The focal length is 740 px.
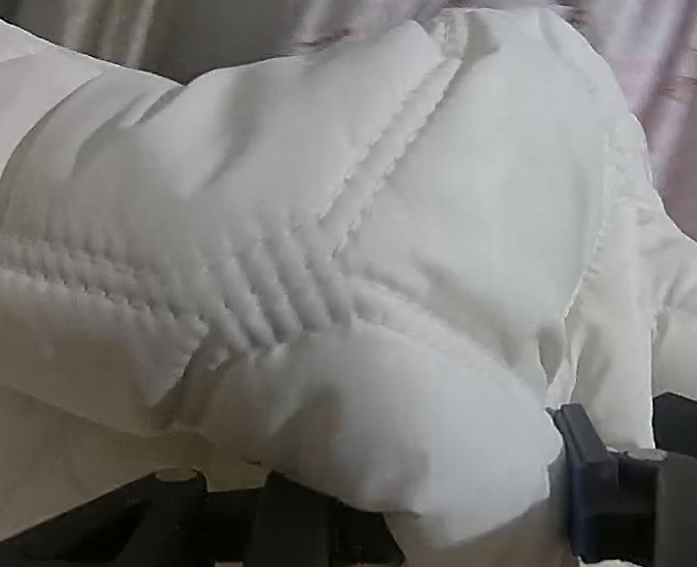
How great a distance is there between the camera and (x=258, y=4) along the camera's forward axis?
1145 mm

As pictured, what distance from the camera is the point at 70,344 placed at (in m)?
0.10

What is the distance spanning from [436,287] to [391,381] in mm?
14

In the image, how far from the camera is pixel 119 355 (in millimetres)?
98

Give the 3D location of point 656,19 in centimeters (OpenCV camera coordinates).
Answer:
(30.8, -27.4, 68.1)

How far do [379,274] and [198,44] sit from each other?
117.8cm

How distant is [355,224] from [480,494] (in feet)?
0.13

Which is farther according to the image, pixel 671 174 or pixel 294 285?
pixel 671 174

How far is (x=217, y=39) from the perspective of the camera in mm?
1167

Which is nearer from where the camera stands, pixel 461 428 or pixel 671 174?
pixel 461 428

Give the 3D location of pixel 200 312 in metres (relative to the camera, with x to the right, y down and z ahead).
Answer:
(-0.019, 0.004, 0.095)

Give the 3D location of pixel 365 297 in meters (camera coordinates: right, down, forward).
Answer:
(0.002, 0.002, 0.093)

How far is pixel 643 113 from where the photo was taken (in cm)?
69.1

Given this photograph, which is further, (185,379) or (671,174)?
(671,174)

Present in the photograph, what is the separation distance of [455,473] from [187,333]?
0.04 meters

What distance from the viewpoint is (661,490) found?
0.09 meters

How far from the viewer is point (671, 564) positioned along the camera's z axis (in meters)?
0.07

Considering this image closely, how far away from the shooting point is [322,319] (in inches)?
3.62

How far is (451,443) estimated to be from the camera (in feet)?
0.29

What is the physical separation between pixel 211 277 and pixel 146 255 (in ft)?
0.03

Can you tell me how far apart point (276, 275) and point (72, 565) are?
44 mm
